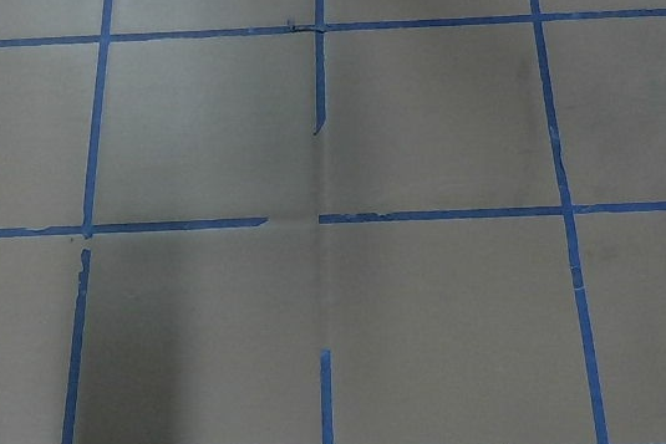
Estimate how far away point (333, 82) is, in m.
0.949
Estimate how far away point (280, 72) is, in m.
0.959
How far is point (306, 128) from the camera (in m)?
0.931
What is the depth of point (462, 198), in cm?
88.4
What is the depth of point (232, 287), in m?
0.861
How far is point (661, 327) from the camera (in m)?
0.819
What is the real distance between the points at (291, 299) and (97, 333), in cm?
19.2
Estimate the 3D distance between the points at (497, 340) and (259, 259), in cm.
24.4
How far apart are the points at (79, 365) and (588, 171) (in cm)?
54.4
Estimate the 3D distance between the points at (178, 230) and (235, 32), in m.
0.251
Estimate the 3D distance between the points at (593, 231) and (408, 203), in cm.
18.4
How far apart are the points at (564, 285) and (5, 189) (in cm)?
57.9
